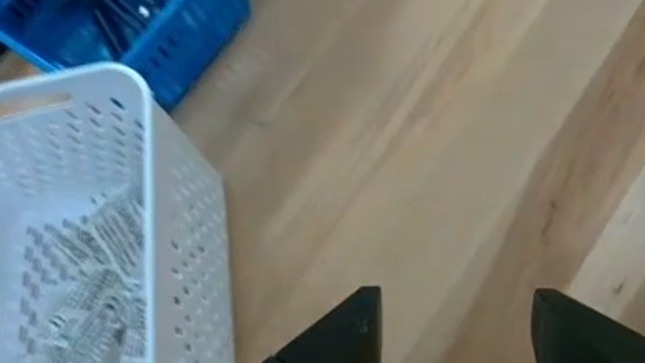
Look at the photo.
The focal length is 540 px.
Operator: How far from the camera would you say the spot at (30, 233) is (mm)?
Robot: Approx. 318 mm.
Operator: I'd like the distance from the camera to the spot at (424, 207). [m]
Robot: Approx. 0.26 m.
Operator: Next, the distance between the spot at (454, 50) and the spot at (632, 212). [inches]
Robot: Approx. 5 in.
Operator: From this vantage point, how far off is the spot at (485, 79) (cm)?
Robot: Approx. 28 cm.
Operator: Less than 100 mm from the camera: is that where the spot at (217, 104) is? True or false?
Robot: False.
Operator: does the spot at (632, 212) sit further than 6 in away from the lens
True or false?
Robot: True.
